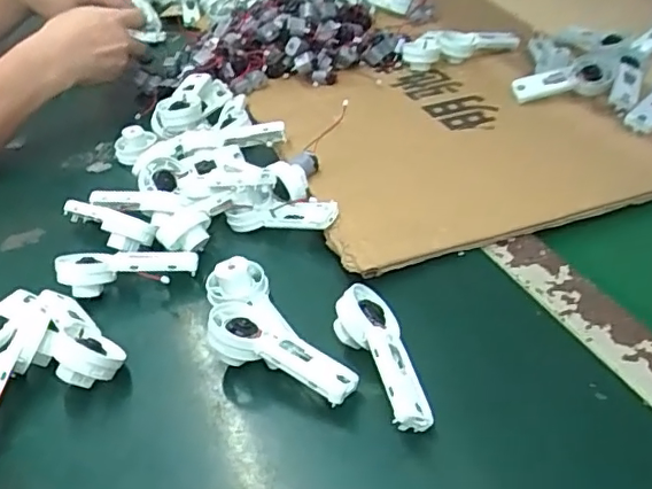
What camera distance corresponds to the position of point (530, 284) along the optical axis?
0.415m

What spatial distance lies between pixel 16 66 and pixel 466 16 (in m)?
0.491

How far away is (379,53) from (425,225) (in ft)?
1.022

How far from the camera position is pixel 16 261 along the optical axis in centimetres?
51.1

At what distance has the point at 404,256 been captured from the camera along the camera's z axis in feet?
1.427

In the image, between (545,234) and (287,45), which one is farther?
(287,45)

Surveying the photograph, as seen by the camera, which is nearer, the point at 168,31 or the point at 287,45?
the point at 287,45

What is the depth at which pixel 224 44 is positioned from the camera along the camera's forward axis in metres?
0.700

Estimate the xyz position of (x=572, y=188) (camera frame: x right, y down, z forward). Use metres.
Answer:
(0.180, -0.041, 0.468)

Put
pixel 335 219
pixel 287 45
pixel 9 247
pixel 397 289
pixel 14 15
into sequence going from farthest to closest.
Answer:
1. pixel 14 15
2. pixel 287 45
3. pixel 9 247
4. pixel 335 219
5. pixel 397 289

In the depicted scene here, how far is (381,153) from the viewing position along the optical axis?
54.6 centimetres

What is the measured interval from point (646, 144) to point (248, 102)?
0.387 m

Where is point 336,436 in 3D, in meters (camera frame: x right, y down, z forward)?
(0.006, 0.104, 0.347)

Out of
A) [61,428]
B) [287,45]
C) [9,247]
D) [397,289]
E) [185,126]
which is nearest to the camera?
[61,428]

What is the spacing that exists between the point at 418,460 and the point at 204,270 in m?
0.213

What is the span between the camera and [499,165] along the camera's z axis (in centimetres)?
51.0

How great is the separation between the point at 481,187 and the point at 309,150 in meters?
0.146

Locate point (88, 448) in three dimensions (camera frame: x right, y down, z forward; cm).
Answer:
(-13.0, 11.1, 34.9)

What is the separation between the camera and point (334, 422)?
1.150ft

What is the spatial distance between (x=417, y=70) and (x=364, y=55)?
0.204ft

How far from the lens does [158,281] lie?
0.448 meters

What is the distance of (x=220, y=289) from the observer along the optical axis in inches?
16.60

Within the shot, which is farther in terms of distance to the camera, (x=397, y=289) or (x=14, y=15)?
(x=14, y=15)
